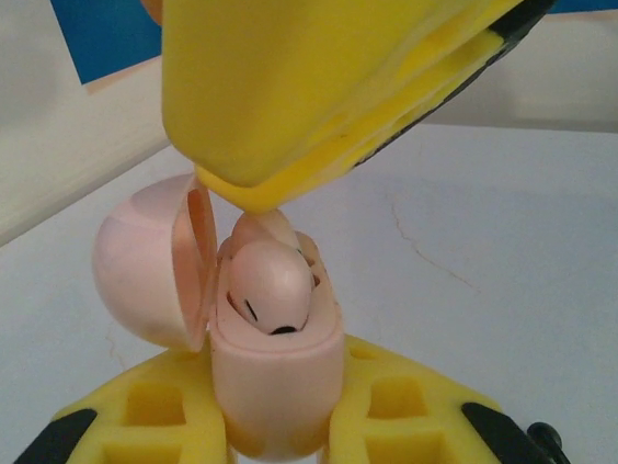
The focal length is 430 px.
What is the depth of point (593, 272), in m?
0.317
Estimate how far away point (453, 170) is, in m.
0.481
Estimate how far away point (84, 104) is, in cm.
59.7
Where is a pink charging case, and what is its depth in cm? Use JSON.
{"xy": [277, 376], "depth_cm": 5.6}
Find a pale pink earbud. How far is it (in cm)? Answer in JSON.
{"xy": [266, 294], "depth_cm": 5.9}
